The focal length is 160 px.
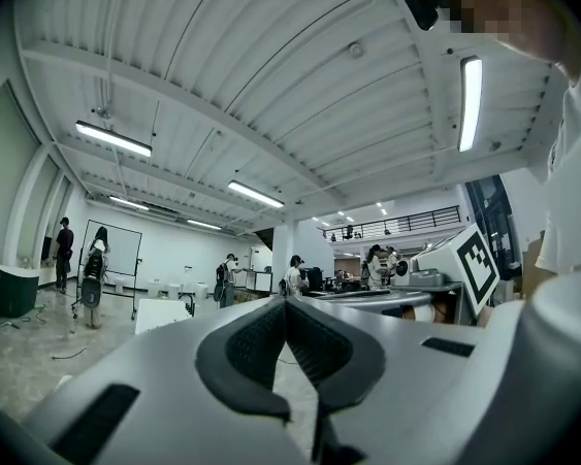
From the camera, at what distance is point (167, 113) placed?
126.1 centimetres

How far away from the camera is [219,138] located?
178.5cm

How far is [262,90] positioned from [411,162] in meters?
2.486

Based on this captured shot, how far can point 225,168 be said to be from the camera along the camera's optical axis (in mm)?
2479

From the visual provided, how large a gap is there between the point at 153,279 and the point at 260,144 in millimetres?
5468

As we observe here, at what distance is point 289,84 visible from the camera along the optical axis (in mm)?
1107

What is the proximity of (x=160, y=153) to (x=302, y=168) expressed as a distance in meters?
2.426

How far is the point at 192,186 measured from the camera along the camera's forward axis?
2847mm

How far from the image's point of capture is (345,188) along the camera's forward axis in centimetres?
311.2

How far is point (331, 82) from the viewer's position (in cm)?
107.3

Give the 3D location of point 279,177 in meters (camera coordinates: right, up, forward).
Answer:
(-0.207, 1.019, 2.777)

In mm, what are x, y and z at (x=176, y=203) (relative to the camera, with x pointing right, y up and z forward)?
(-3362, 817, 3915)

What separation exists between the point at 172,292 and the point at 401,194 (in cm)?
696.9

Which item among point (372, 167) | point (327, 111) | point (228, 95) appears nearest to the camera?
point (228, 95)

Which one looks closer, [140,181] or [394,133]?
[394,133]

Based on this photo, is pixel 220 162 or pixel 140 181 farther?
pixel 140 181

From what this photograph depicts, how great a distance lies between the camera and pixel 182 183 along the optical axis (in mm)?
2686

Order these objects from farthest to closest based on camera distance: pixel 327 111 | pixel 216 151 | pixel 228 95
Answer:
1. pixel 216 151
2. pixel 327 111
3. pixel 228 95

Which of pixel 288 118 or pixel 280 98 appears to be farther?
pixel 288 118

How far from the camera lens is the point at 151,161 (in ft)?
6.797

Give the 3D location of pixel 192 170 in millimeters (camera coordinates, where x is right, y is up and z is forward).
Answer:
(-1849, 1154, 2487)

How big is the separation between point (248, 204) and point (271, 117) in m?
2.587

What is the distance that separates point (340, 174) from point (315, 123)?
4.013 feet
